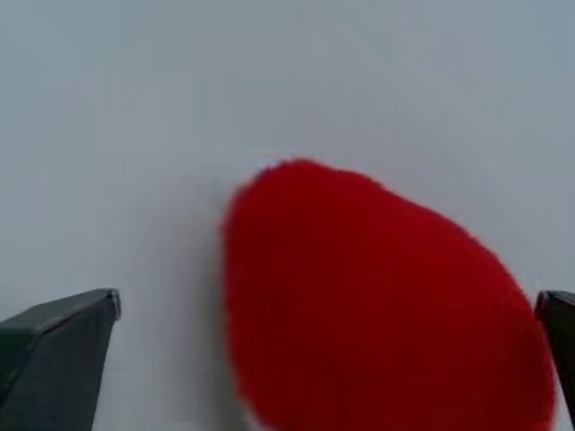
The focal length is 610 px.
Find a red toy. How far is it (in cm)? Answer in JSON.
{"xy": [386, 355], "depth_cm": 9.3}
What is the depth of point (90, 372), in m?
0.088
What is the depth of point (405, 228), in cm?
11.4
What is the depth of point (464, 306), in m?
0.097
